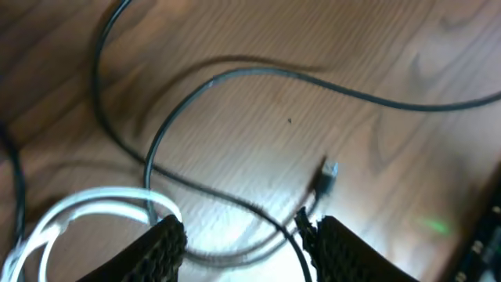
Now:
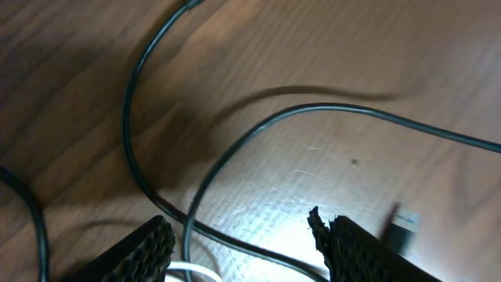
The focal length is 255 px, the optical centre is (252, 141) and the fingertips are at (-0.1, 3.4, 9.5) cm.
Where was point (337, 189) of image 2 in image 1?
[275, 143]
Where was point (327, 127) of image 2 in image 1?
[268, 90]
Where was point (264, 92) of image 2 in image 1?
[215, 59]
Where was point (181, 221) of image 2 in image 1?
[142, 165]
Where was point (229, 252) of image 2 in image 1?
[186, 192]
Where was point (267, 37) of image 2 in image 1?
[218, 13]
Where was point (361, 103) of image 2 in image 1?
[296, 71]
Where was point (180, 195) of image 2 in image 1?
[142, 143]
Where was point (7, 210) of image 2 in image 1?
out of view
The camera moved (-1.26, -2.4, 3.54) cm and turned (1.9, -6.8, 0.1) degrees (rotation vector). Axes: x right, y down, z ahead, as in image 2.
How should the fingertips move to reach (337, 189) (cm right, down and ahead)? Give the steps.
Match in image 1: (275, 143)
Lens distortion: small
With the camera's turn undone = (275, 143) rotated by (-1.9, 6.8, -0.1) degrees = (306, 152)
Parallax in y = 152 - 189 = -37 px
Pixels from centre = 152 - 141 = 11 px
Depth = (focal length * move down - pixels from centre * move ahead) / parallax = (255 * (-2.4) - 11 * 3.54) / (-37) = (-612 - 38.94) / (-37) = -650.94 / (-37) = 17.6 cm
Right of the camera = (x - centre x) * depth / focal length = (337 - 252) * 17.6 / 255 = 5.9 cm
Down from the camera = (y - centre y) * depth / focal length = (189 - 141) * 17.6 / 255 = 3.3 cm
From the fingertips = (right, down, depth) - fingertips = (5.9, 3.3, 17.6) - (-0.1, 3.4, 9.5) = (6.0, -0.1, 8.1) cm
Is that point where the fingertips would close? no
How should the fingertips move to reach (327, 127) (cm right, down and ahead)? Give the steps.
Match in image 1: (268, 90)
Lens distortion: small
With the camera's turn undone = (268, 90) rotated by (-1.9, 6.8, -0.1) degrees = (298, 98)
Parallax in x = 298 - 327 = -29 px
Pixels from centre = 298 - 252 = 46 px
Depth = (focal length * move right - pixels from centre * move ahead) / parallax = (255 * (-1.26) - 46 * 3.54) / (-29) = (-321.3 - 162.84) / (-29) = -484.14 / (-29) = 16.7 cm
Right of the camera = (x - centre x) * depth / focal length = (327 - 252) * 16.7 / 255 = 4.9 cm
Down from the camera = (y - centre y) * depth / focal length = (127 - 141) * 16.7 / 255 = -0.9 cm
From the fingertips = (right, down, depth) - fingertips = (4.9, -0.9, 16.7) - (-0.1, 3.4, 9.5) = (5.0, -4.3, 7.2) cm
Is that point where the fingertips would close? no
